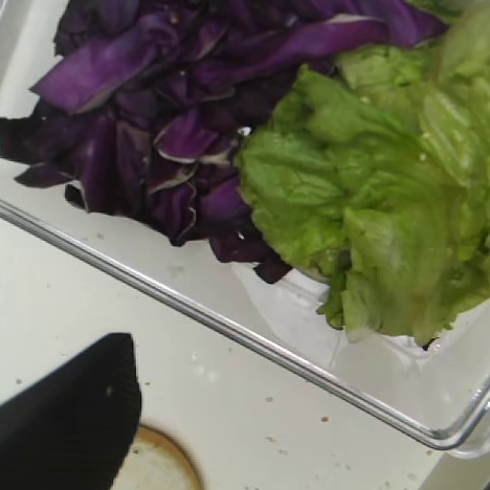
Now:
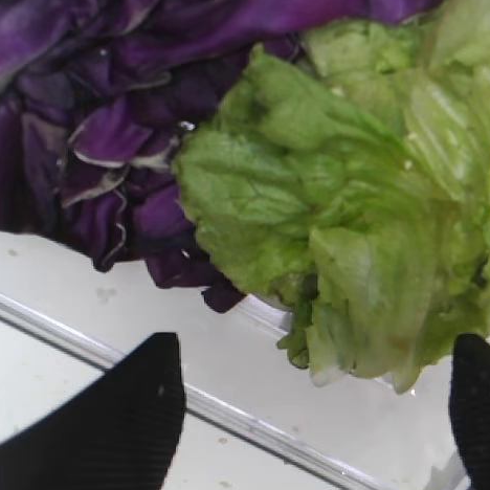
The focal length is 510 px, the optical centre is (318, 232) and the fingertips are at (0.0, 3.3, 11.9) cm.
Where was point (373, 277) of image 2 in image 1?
[396, 246]
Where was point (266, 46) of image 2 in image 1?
[310, 65]
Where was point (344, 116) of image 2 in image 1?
[371, 117]
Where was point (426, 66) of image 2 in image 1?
[435, 79]
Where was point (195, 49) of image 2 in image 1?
[254, 69]
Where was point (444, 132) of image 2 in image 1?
[451, 131]
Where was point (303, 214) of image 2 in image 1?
[338, 197]
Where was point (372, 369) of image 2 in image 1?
[396, 325]
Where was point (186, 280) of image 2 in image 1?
[242, 255]
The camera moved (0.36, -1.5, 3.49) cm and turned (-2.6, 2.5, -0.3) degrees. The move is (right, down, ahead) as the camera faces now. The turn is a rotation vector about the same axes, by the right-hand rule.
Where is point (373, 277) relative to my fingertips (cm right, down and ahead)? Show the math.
In image 1: (396, 246)
Lens distortion: small
With the camera's turn undone = (396, 246) rotated by (2.6, -2.5, 0.3) degrees = (373, 223)
Shift in y = 223 - 277 = -54 px
Pixels from centre = 223 - 232 = -9 px
Depth = (focal length * move down - pixels from centre * move ahead) / shift = (510 * (-1.5) - (-9) * 3.49) / (-54) = (-765 - (-31.41)) / (-54) = -733.59 / (-54) = 13.6 cm
Right of the camera = (x - centre x) * depth / focal length = (373 - 318) * 13.6 / 510 = 1.5 cm
Down from the camera = (y - centre y) * depth / focal length = (277 - 232) * 13.6 / 510 = 1.2 cm
Offset = (right, down, depth) - fingertips = (1.5, 1.2, 13.6) - (0.0, 3.3, 11.9) = (1.5, -2.1, 1.7) cm
Would the fingertips close on that exact spot? no
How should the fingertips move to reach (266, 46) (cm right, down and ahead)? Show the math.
In image 1: (310, 65)
Lens distortion: small
With the camera's turn undone = (310, 65) rotated by (2.6, -2.5, 0.3) degrees = (288, 39)
Shift in x = 288 - 266 = 22 px
Pixels from centre = 288 - 318 = -30 px
Depth = (focal length * move right - pixels from centre * move ahead) / shift = (510 * 0.36 - (-30) * 3.49) / 22 = (183.6 - (-104.7)) / 22 = 288.3 / 22 = 13.1 cm
Right of the camera = (x - centre x) * depth / focal length = (266 - 318) * 13.1 / 510 = -1.3 cm
Down from the camera = (y - centre y) * depth / focal length = (46 - 232) * 13.1 / 510 = -4.8 cm
Offset = (right, down, depth) - fingertips = (-1.3, -4.8, 13.1) - (0.0, 3.3, 11.9) = (-1.3, -8.1, 1.2) cm
Would the fingertips close on that exact spot? no
